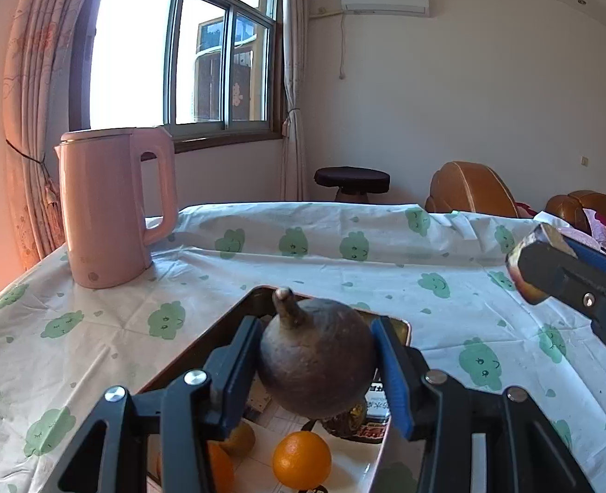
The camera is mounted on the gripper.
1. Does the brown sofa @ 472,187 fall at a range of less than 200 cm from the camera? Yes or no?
yes
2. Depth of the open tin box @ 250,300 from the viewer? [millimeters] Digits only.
262
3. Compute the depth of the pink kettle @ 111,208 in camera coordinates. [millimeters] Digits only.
314
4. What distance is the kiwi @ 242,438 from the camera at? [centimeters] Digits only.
14.7
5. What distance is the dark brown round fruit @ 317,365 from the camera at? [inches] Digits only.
3.5
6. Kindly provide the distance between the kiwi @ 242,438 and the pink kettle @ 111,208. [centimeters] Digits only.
32.3
